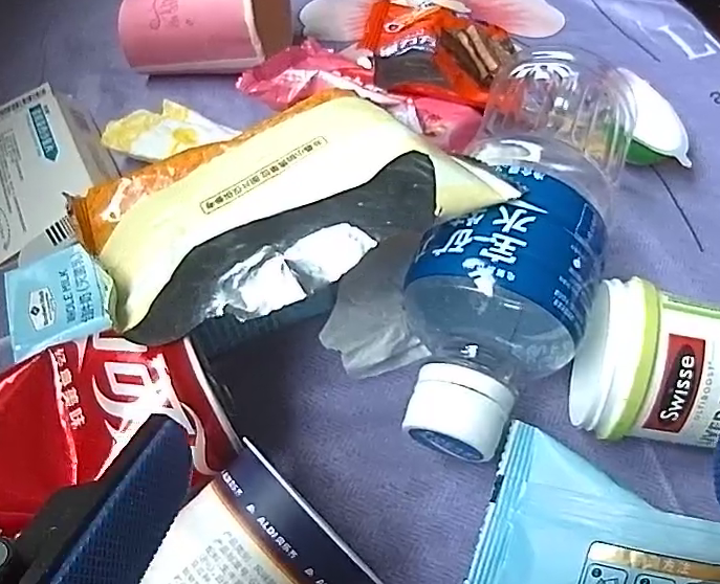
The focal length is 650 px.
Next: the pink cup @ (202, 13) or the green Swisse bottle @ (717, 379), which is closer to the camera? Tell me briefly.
The green Swisse bottle is the nearer one.
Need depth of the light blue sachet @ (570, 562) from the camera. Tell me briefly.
Around 16.9 cm.
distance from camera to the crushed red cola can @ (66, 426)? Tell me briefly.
The crushed red cola can @ (66, 426) sits about 18.0 cm away.
